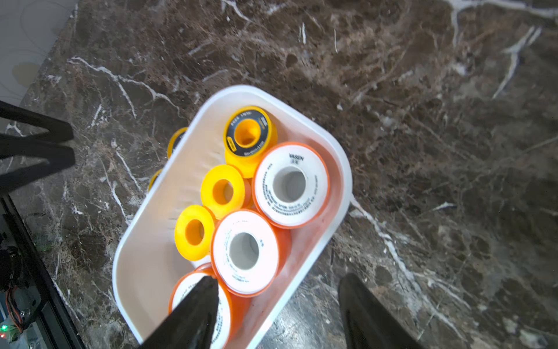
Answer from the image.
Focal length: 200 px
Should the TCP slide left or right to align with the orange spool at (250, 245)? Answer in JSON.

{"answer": "left"}

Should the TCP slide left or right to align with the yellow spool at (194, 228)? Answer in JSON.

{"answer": "left"}

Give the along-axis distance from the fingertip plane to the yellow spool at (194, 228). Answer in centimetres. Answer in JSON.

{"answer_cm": 11.8}

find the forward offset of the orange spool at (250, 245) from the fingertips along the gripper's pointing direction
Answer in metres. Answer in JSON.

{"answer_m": 0.076}

